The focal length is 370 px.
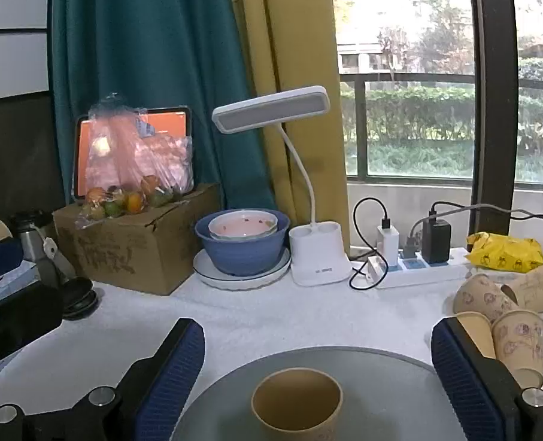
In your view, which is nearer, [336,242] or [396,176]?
[336,242]

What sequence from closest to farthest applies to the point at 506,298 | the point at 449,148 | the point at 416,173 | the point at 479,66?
the point at 506,298 → the point at 479,66 → the point at 449,148 → the point at 416,173

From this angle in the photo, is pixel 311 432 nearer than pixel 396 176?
Yes

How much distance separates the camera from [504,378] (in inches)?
2.84

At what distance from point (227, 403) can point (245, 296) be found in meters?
0.231

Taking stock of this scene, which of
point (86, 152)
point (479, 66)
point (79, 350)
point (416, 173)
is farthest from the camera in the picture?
point (416, 173)

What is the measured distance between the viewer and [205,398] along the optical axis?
38.0 centimetres

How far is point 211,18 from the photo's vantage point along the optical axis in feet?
1.820

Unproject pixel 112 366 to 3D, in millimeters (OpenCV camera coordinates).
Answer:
(-216, 191, 433)

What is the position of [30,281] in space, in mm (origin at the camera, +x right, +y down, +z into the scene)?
(-386, 94, 490)

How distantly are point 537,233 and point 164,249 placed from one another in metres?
0.677

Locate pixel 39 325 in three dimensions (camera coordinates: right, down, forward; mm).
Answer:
(-89, 39, 116)

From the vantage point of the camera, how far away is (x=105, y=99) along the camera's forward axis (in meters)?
0.709

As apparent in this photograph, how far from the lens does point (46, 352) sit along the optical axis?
17.83 inches

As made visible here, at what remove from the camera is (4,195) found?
1.780 ft

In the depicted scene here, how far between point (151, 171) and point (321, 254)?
34.6 cm

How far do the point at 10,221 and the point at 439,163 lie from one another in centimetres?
201.0

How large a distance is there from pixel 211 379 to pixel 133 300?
0.819 ft

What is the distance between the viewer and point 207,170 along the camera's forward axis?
74.6 centimetres

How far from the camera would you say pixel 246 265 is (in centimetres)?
61.1

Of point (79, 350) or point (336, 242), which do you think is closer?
point (79, 350)

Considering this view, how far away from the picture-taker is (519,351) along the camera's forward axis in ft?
0.986

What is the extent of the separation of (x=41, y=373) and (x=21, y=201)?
1.089 feet
